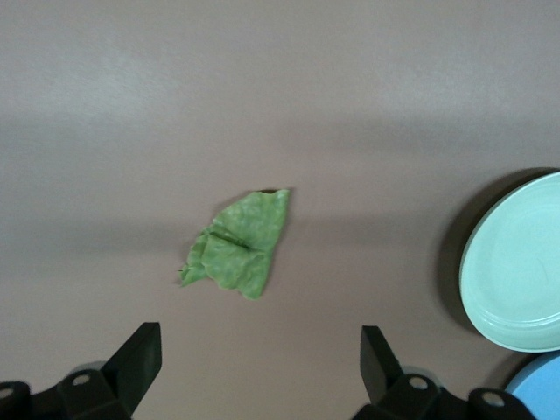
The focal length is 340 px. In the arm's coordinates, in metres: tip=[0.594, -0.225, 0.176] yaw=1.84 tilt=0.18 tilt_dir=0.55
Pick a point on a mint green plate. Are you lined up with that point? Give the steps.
Mint green plate: pixel (515, 263)
Where the gripper would land: (262, 236)
Error right in the image ≈ 0.256 m
Error up in the image ≈ -0.041 m
Image right, in the arm's axes = (cos(yaw), sin(yaw)) = (cos(1.84), sin(1.84)) = (-0.266, 0.964)
Image up, in the arm's axes = (-sin(yaw), cos(yaw)) = (-0.964, -0.266)
Move = error right · image right + error up · image up = 0.256 · (-0.266, 0.964) + (-0.041) · (-0.964, -0.266) = (-0.029, 0.258) m
Goal = tip + move = (0.594, -0.225) + (-0.029, 0.258) = (0.565, 0.033) m
Length of the move = √((-0.029)² + 0.258²) = 0.260 m
Lined up (within 0.02 m)? 0.260 ≥ 0.02, so no
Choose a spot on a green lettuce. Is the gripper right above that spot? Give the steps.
Green lettuce: pixel (238, 245)
Where the gripper would land: (262, 236)
Error right in the image ≈ -0.024 m
Error up in the image ≈ -0.010 m
Image right, in the arm's axes = (cos(yaw), sin(yaw)) = (cos(1.84), sin(1.84)) = (-0.266, 0.964)
Image up, in the arm's axes = (-sin(yaw), cos(yaw)) = (-0.964, -0.266)
Move = error right · image right + error up · image up = -0.024 · (-0.266, 0.964) + (-0.010) · (-0.964, -0.266) = (0.016, -0.020) m
Goal = tip + move = (0.594, -0.225) + (0.016, -0.020) = (0.610, -0.245) m
Length of the move = √(0.016² + (-0.020)²) = 0.026 m
Lined up (within 0.02 m)? 0.026 ≥ 0.02, so no
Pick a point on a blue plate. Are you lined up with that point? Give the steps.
Blue plate: pixel (539, 390)
Where the gripper would land: (262, 236)
Error right in the image ≈ 0.315 m
Error up in the image ≈ -0.205 m
Image right, in the arm's axes = (cos(yaw), sin(yaw)) = (cos(1.84), sin(1.84)) = (-0.266, 0.964)
Image up, in the arm's axes = (-sin(yaw), cos(yaw)) = (-0.964, -0.266)
Move = error right · image right + error up · image up = 0.315 · (-0.266, 0.964) + (-0.205) · (-0.964, -0.266) = (0.114, 0.358) m
Goal = tip + move = (0.594, -0.225) + (0.114, 0.358) = (0.708, 0.133) m
Length of the move = √(0.114² + 0.358²) = 0.376 m
Lined up (within 0.02 m)? 0.376 ≥ 0.02, so no
